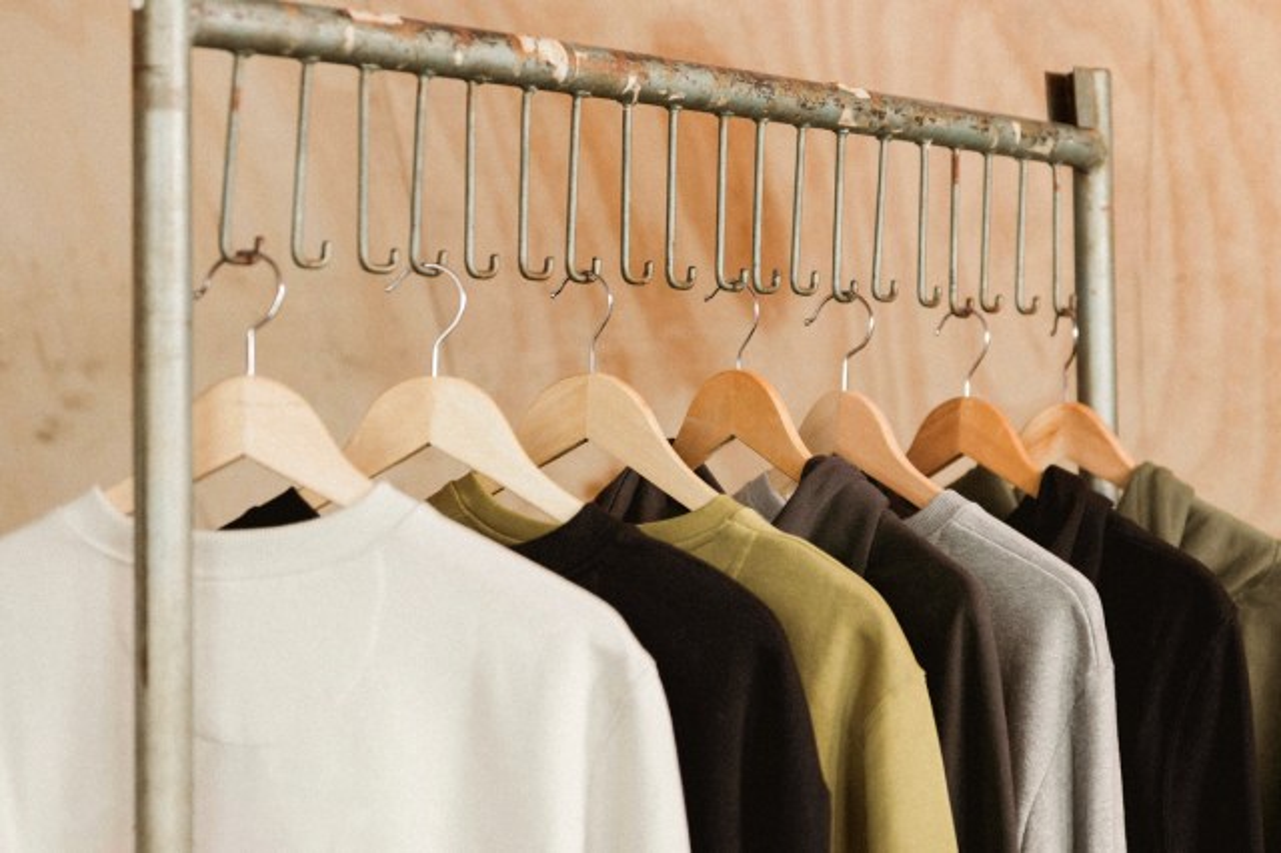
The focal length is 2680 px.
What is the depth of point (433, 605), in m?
1.629
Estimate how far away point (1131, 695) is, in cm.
187.8
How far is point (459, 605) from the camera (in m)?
1.627
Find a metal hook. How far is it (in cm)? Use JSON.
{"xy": [231, 173], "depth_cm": 159.5}
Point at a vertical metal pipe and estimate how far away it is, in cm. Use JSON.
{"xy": [1093, 253], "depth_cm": 212.3}
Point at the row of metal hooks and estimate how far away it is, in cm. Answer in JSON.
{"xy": [627, 209], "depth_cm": 177.2}
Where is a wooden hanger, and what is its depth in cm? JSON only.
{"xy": [263, 423], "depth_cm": 162.9}
